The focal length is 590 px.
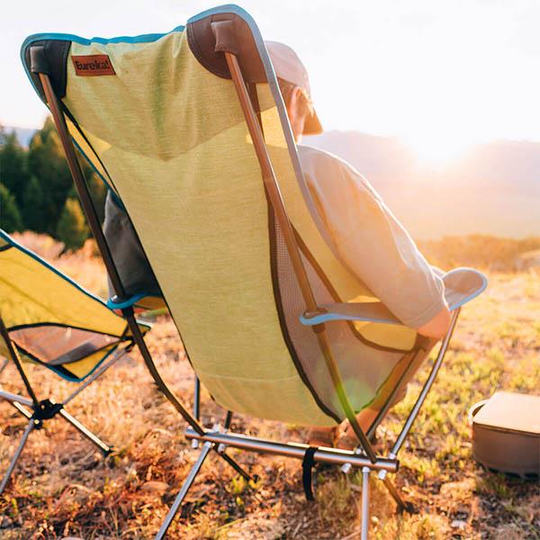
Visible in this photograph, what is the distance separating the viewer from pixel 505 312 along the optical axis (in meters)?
4.86

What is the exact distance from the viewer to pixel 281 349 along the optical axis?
1.53m

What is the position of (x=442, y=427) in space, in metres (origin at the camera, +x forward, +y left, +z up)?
(2.59, -0.75, -0.68)

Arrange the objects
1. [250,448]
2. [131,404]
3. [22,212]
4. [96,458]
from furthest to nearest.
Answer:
1. [22,212]
2. [131,404]
3. [96,458]
4. [250,448]

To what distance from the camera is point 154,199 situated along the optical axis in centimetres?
145

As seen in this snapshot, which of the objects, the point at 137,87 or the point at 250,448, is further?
the point at 250,448

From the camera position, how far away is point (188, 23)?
1169 millimetres

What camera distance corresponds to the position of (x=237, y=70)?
3.70 ft

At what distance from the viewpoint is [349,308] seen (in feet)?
4.79

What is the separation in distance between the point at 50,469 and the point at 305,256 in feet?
5.18

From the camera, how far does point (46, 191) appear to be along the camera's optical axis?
28906mm

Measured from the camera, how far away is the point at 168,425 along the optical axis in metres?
2.71

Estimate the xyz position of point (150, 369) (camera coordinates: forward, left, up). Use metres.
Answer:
(1.73, 0.35, -0.29)

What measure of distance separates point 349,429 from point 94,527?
98cm

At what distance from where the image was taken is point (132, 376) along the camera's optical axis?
10.8 feet

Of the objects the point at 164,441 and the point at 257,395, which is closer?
the point at 257,395

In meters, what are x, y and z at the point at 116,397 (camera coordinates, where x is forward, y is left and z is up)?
(2.97, 0.77, -0.64)

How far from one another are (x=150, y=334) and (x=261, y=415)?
8.29ft

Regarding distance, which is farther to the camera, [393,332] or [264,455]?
[264,455]

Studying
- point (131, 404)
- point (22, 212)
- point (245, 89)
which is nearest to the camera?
point (245, 89)

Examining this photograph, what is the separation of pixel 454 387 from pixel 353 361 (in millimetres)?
1567

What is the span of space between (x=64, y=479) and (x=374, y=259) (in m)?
1.60

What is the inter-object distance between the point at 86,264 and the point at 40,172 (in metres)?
20.5
